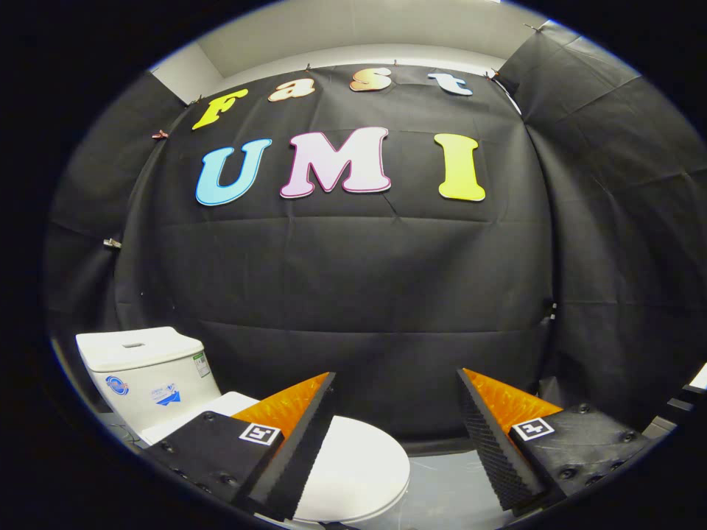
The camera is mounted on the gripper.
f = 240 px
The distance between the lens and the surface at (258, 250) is 73.0 cm.
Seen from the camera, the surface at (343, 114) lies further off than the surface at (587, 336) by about 36.6 cm.
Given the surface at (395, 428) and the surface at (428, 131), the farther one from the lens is the surface at (428, 131).
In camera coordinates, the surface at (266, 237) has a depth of 73.5 cm.
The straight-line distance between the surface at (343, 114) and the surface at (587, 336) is 124.2 cm.
